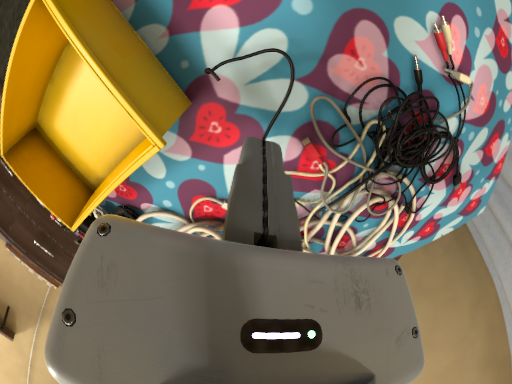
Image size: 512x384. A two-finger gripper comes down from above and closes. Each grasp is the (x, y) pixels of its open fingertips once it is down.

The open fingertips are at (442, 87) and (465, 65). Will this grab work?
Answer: Yes

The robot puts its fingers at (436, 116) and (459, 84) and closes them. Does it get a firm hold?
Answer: No

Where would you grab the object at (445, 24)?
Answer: [[436, 77], [459, 49]]

